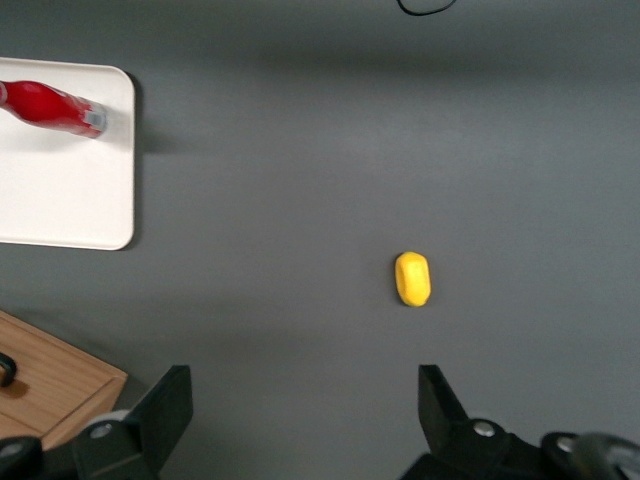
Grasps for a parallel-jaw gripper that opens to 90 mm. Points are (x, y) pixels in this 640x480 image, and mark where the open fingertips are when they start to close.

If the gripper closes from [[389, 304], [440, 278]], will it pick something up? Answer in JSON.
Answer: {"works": true}

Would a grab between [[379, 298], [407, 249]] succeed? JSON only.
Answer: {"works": false, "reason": "slips"}

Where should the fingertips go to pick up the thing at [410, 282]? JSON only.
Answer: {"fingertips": [[389, 279], [431, 273]]}

